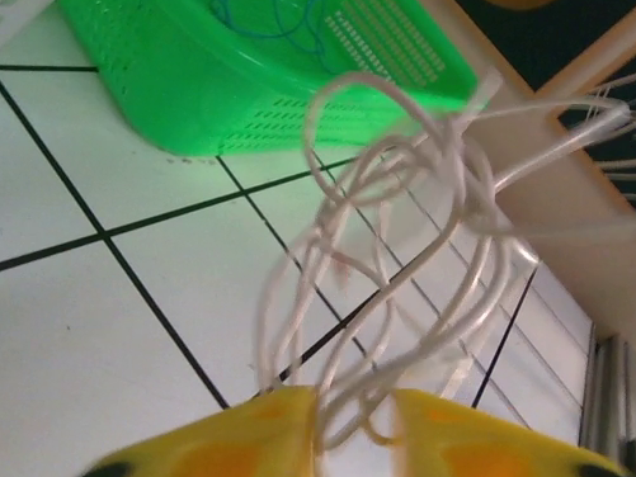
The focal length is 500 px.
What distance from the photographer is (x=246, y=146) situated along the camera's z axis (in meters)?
0.308

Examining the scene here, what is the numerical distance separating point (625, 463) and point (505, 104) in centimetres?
43.4

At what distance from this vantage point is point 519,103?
2.090ft

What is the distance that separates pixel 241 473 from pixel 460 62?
484 millimetres

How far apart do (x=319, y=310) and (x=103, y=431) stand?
13.8 centimetres

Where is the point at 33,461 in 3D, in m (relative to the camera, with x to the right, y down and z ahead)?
(-0.091, 0.071, 0.165)

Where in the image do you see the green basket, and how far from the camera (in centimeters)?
(193, 62), 22.1 centimeters

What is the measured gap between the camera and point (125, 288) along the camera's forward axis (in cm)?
22.1

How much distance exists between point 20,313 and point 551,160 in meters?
0.609

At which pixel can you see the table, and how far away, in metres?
(41, 303), 0.195 metres

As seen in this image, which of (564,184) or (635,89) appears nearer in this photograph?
(635,89)

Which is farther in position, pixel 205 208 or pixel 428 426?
pixel 205 208

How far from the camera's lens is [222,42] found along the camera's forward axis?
7.88 inches

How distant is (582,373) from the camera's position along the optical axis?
488 millimetres

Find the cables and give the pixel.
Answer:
(371,240)

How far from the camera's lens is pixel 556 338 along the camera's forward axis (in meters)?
0.499

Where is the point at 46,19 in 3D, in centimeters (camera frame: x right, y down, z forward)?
(-15.3, -12.3, 28.5)

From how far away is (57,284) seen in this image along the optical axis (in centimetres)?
20.3

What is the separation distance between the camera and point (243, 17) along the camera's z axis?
1.434 ft

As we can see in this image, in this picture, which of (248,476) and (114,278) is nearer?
(248,476)
